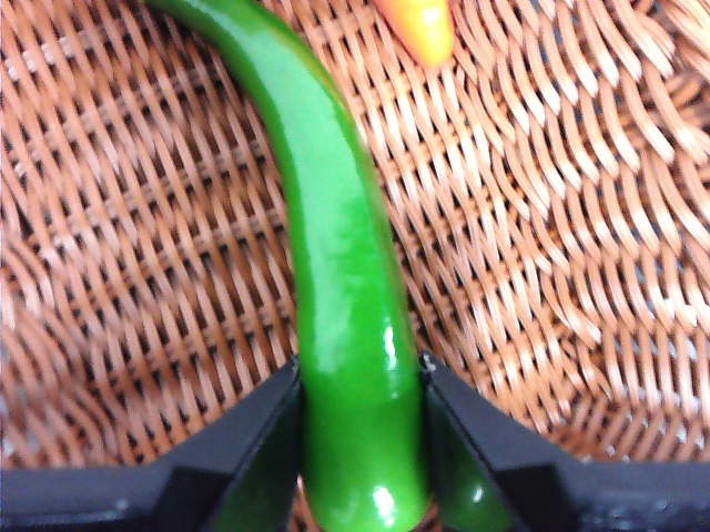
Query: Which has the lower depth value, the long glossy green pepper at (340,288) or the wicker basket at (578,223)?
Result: The long glossy green pepper.
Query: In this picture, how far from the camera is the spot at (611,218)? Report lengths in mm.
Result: 140 millimetres.
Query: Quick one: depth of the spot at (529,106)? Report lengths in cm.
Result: 15 centimetres.
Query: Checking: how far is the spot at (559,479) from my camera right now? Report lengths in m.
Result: 0.06 metres.
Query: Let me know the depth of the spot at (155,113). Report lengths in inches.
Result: 6 inches.
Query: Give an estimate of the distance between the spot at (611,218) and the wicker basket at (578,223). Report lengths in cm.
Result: 1 centimetre.
